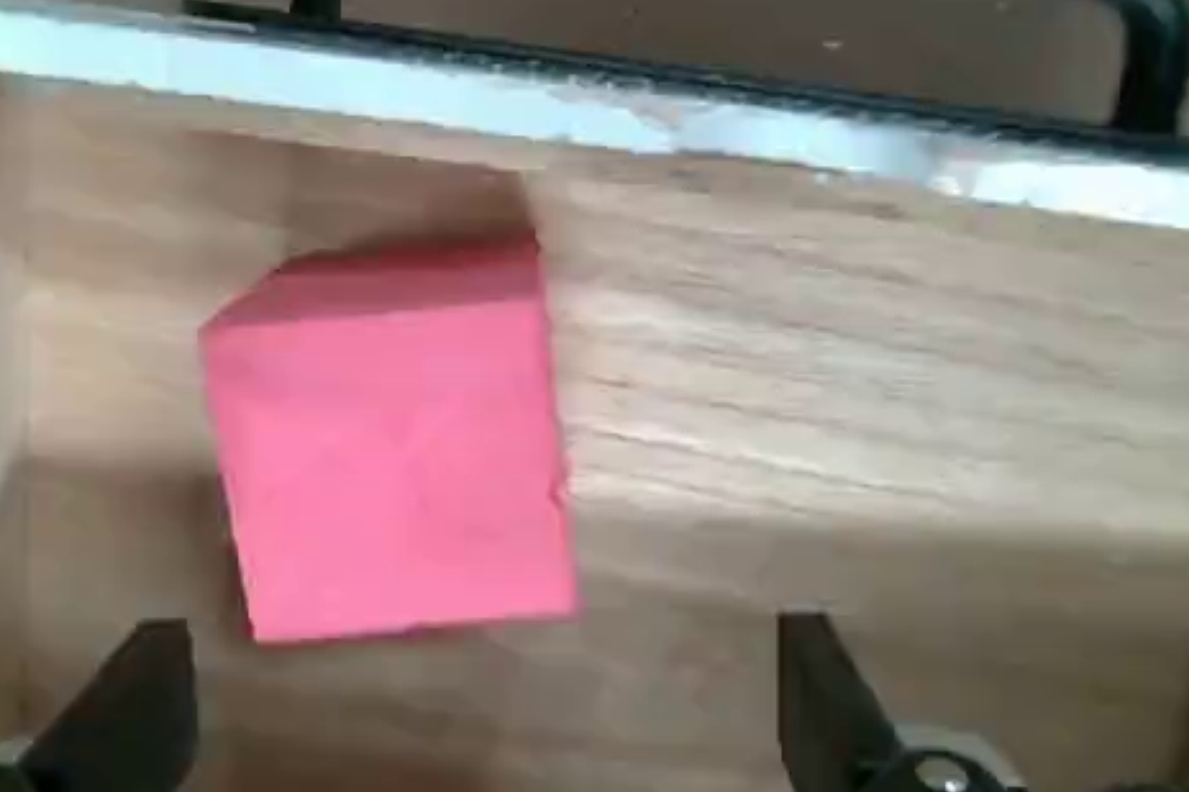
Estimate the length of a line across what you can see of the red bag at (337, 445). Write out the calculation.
True size ≈ 5.6 cm
Endpoints: (218, 460), (557, 419)
Size in pixels = sqrt((557 - 218)^2 + (460 - 419)^2) = 341 px
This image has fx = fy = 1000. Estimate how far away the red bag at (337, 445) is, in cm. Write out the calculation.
Distance from the camera = focal length * true size / size in pixels = 1000 * 5.6 / 341 = 16.4 cm
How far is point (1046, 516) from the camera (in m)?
0.239
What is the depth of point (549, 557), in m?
0.169
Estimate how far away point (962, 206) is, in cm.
21.9
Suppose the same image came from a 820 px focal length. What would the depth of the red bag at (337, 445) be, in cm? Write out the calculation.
Distance from the camera = focal length * true size / size in pixels = 820 * 5.6 / 341 = 13.5 cm
